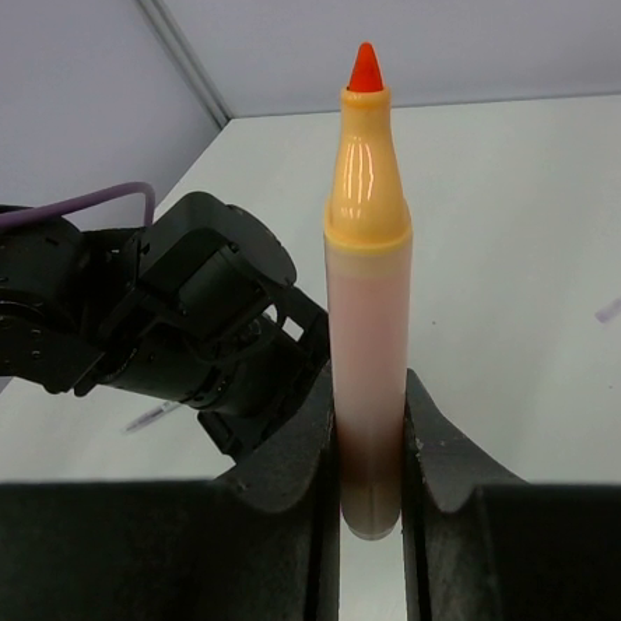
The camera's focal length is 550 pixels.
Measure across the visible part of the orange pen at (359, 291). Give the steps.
Actual size ≈ 1.3 cm
Edges: (327, 291), (409, 291)
Size in the image = 409 - 327 = 82 px
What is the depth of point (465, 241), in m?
0.574
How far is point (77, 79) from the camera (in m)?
0.789
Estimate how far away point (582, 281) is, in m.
0.490
